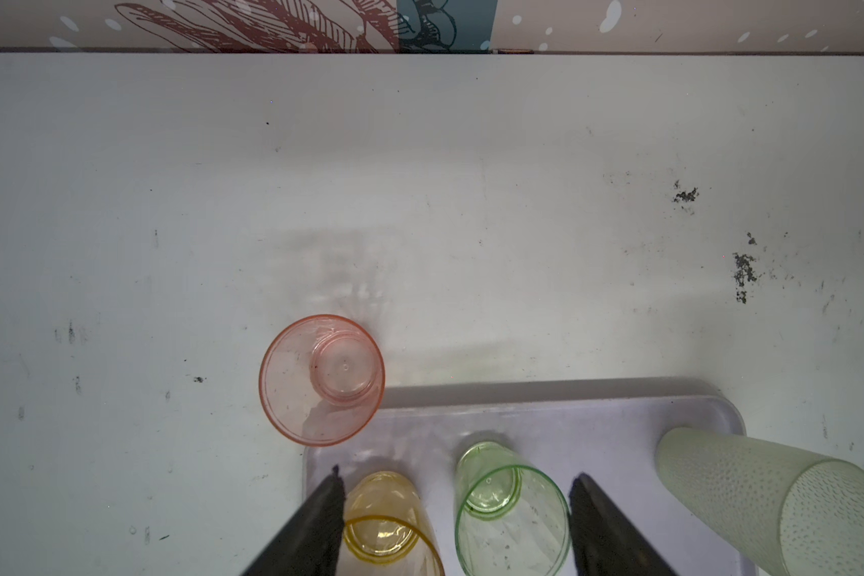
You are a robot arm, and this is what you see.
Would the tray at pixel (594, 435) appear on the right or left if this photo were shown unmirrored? right
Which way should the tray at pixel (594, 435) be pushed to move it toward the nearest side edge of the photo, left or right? right
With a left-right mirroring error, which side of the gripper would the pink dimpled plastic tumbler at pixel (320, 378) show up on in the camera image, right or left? right
